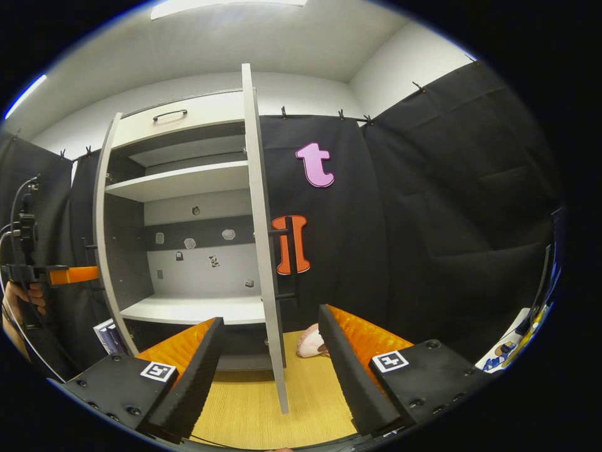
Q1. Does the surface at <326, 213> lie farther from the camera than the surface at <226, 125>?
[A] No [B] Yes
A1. [B] Yes

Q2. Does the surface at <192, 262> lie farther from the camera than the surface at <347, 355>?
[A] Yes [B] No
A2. [A] Yes

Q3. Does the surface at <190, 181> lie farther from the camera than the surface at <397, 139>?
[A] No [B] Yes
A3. [A] No

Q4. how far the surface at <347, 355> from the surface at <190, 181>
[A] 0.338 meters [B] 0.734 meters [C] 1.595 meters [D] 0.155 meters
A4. [B] 0.734 meters

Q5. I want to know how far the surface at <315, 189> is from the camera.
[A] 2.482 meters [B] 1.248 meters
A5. [B] 1.248 meters

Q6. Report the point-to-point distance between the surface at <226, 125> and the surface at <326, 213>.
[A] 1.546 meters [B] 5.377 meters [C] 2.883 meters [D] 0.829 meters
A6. [D] 0.829 meters

